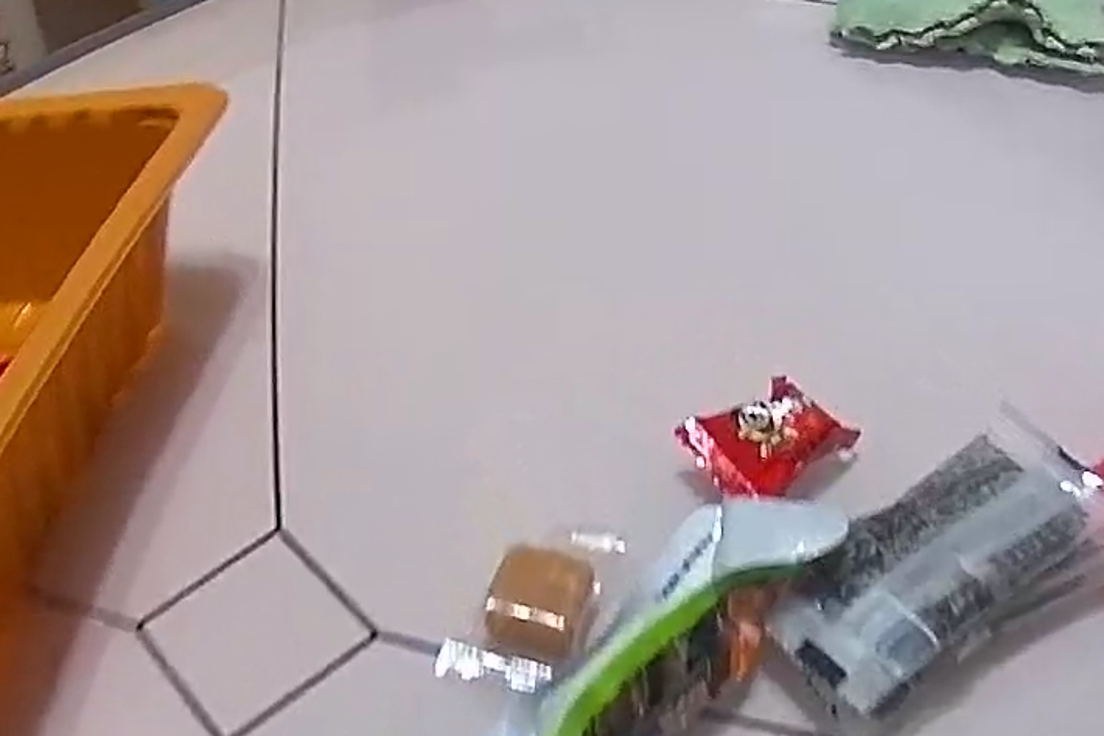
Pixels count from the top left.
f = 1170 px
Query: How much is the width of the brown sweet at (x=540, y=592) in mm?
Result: 23 mm
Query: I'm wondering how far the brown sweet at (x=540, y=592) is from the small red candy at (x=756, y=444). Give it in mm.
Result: 67 mm
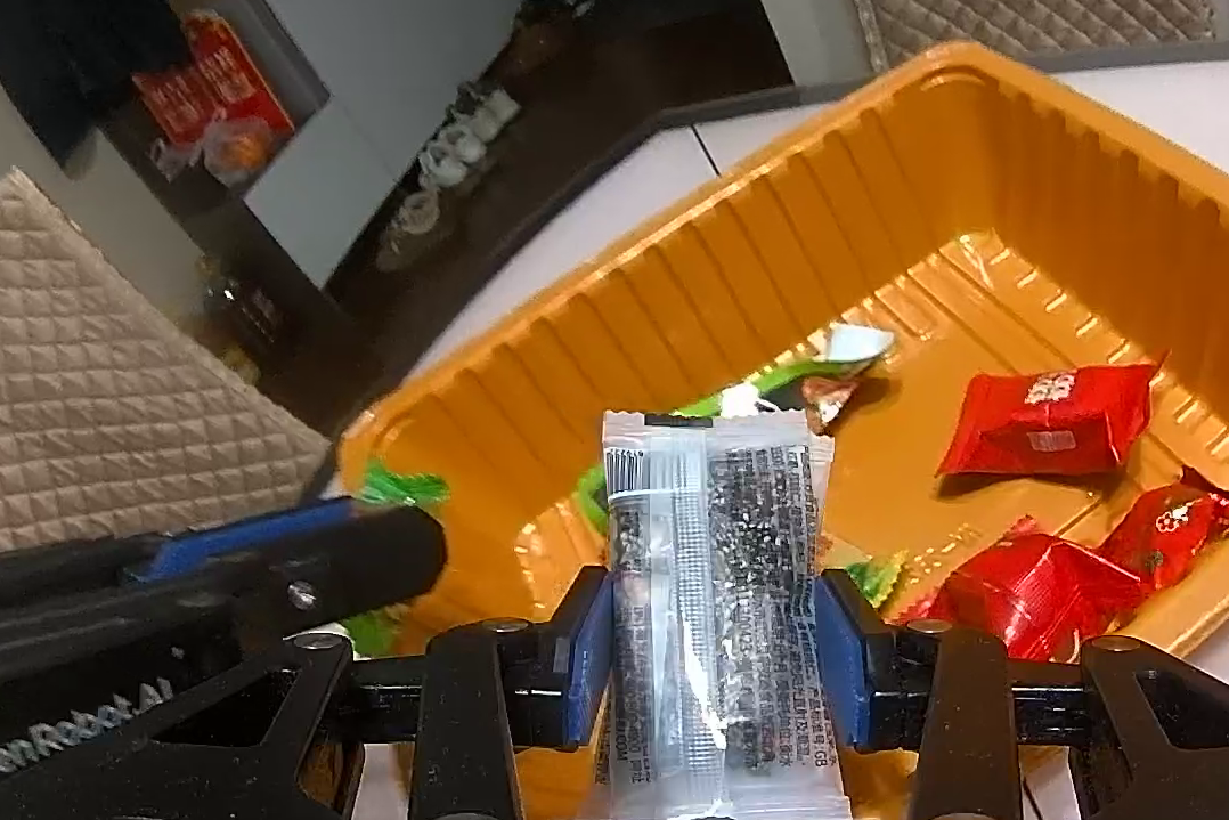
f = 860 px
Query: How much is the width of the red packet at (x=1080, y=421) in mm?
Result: 29 mm
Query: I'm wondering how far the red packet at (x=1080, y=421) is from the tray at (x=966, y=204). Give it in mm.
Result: 123 mm
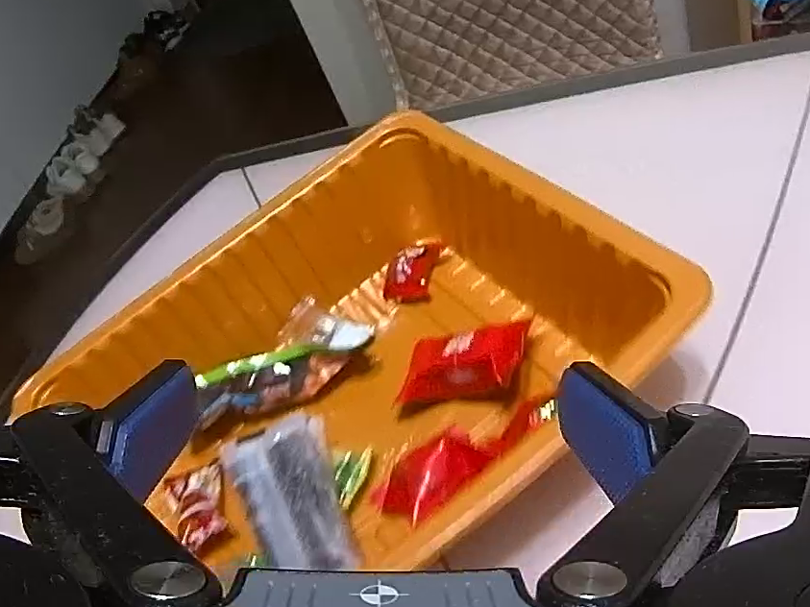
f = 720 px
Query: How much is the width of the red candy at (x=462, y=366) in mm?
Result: 29 mm
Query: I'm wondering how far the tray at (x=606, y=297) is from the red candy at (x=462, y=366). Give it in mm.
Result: 69 mm
